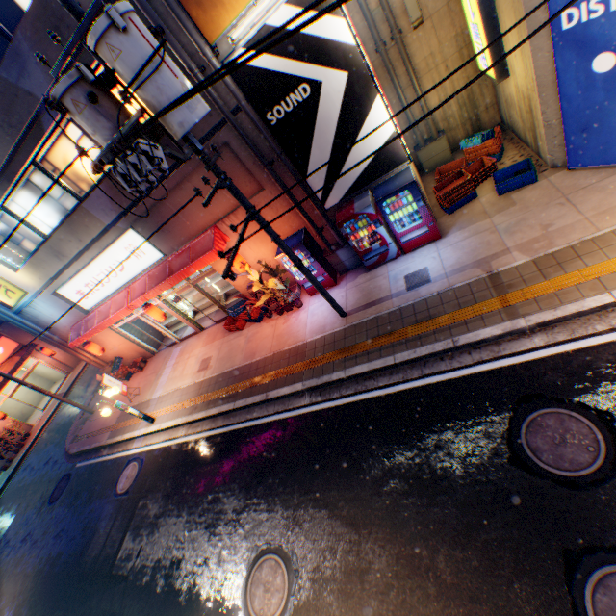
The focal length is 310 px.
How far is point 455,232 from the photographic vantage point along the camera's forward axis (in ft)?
29.0

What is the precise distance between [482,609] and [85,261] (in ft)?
48.7

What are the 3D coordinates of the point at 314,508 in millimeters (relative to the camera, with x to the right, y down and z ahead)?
(134, 4294, 6590)

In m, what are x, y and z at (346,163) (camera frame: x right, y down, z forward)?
(1.03, -3.92, 8.34)

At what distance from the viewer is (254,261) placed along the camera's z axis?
11.3 metres

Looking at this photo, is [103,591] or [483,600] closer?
[483,600]

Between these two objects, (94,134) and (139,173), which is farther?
(94,134)

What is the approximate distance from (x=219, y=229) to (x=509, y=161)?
9.32 meters

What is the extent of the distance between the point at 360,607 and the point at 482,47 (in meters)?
12.9

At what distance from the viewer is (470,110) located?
409 inches

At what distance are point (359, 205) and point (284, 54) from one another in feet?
12.7

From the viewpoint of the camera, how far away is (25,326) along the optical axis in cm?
1510

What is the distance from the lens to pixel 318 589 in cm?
563

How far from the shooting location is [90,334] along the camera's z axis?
13969mm

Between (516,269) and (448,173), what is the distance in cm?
475

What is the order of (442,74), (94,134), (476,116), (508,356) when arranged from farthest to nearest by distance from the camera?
(476,116)
(442,74)
(508,356)
(94,134)

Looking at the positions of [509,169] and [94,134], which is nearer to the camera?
[94,134]

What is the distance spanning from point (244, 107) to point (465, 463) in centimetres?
896

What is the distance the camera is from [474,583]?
4500mm

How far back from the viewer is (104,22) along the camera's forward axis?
4184mm

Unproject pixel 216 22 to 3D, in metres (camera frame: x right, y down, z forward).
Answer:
(-1.94, -6.02, 6.50)

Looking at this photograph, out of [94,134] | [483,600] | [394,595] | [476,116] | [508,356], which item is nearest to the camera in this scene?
[483,600]

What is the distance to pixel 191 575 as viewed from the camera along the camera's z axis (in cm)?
738
